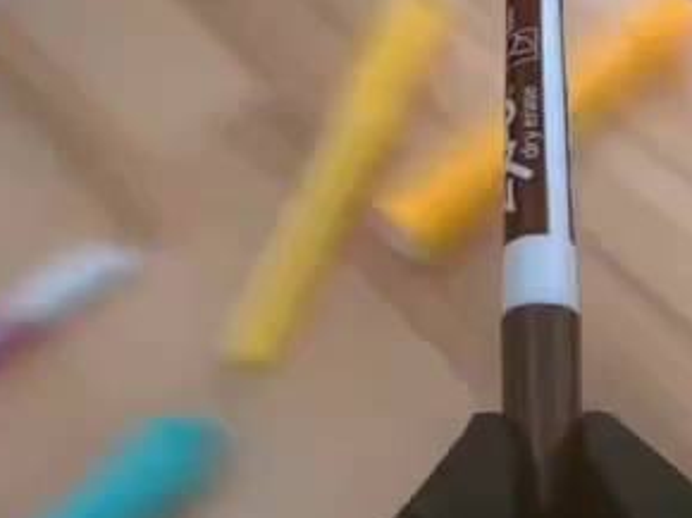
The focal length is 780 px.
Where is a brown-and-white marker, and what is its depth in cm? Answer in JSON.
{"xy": [540, 323], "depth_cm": 10.5}
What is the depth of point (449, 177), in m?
0.21
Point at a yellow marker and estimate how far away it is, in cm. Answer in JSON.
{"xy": [406, 34], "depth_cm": 24.7}
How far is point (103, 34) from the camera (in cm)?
26.0
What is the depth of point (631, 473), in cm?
8.5
